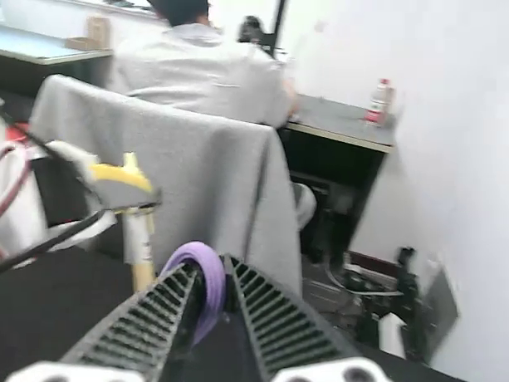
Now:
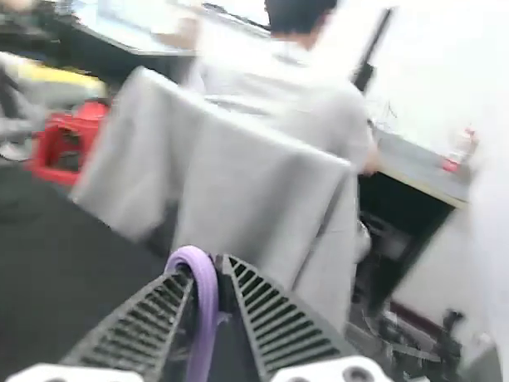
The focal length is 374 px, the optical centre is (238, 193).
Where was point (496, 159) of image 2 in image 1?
[412, 102]
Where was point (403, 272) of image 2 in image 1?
[353, 223]
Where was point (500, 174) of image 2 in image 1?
[417, 115]
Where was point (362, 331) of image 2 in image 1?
[329, 287]
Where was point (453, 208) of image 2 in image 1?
[383, 154]
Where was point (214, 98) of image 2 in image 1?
[137, 93]
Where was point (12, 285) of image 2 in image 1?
out of view
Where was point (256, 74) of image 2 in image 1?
[171, 62]
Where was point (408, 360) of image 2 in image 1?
[374, 301]
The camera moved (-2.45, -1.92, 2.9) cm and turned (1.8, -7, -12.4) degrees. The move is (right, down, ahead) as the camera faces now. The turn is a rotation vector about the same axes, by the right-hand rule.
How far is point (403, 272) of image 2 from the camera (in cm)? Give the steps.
Match in image 1: (353, 223)
Lens distortion: small
With the camera's turn undone = (353, 223) rotated by (-1.8, 7, 12.4) degrees = (394, 267)
Parallax in x = 394 - 403 = -9 px, too small to triangulate
Depth by eye: about 173.5 cm
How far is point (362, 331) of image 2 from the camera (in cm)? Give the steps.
Match in image 1: (329, 287)
Lens distortion: small
With the camera's turn undone = (329, 287) rotated by (-1.8, 7, 12.4) degrees = (355, 326)
Parallax in x = 355 - 362 = -7 px, too small to triangulate
Depth by eye: about 168.8 cm
